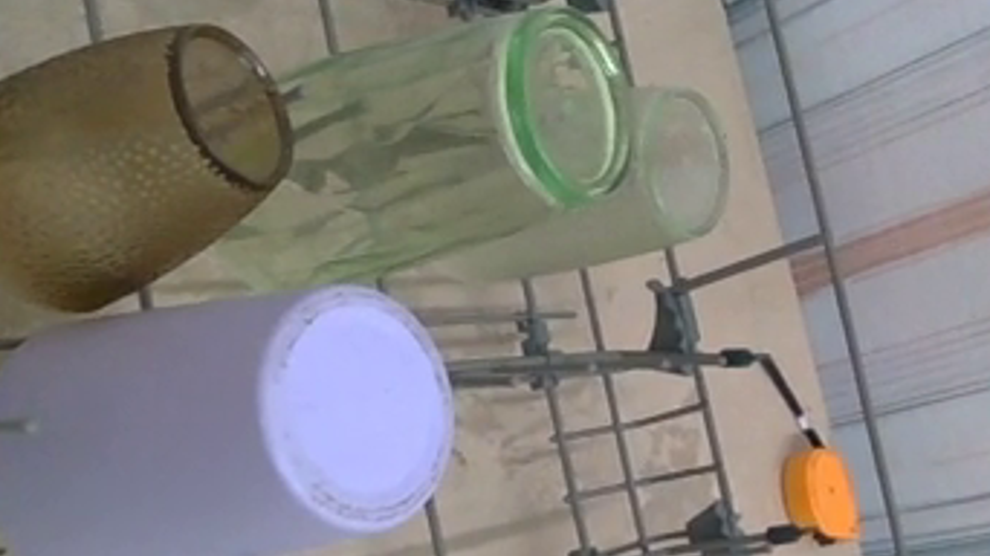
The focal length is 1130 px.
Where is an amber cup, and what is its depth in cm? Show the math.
Location: (105, 169)
Edges: (69, 50), (171, 271)
Size in pixels = sqrt((171 - 69)**2 + (271 - 50)**2) = 243 px
Physical size ~ 6.6 cm
Distance from the camera = focal length * physical size / size in pixels = 1130 * 6.6 / 243 = 30.7 cm
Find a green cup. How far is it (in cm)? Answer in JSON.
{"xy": [438, 157], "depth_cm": 33.9}
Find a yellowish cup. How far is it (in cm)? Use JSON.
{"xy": [664, 178], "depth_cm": 41.7}
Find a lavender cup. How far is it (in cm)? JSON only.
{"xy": [206, 438], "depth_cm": 26.0}
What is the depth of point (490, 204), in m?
0.345
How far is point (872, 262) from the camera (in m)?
0.839
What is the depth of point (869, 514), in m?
0.833
